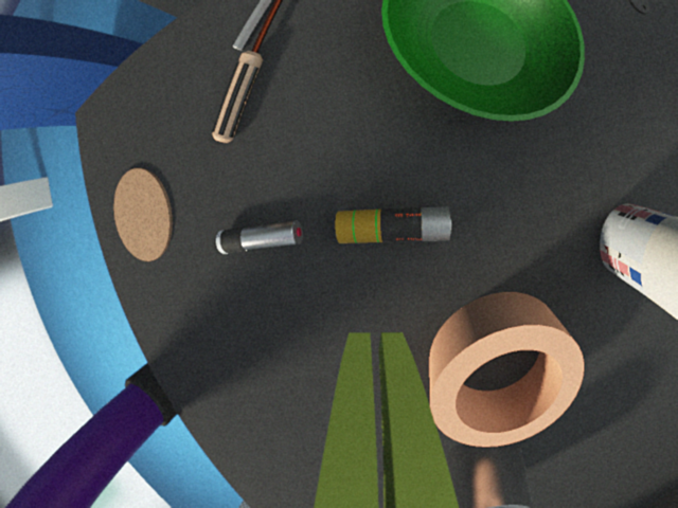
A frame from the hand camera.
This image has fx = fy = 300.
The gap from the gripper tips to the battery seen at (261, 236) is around 123 mm.
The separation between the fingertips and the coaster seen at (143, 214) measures 253 mm.
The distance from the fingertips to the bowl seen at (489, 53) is 183 mm.
